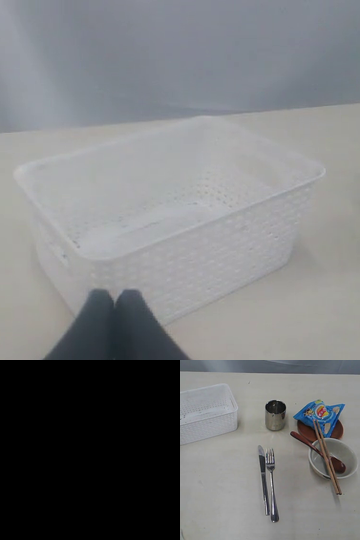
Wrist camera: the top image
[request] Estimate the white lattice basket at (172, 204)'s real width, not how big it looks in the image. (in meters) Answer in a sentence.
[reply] It's about 0.242 metres across.
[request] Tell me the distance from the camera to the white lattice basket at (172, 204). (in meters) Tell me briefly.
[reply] Roughly 0.521 metres from the viewpoint.
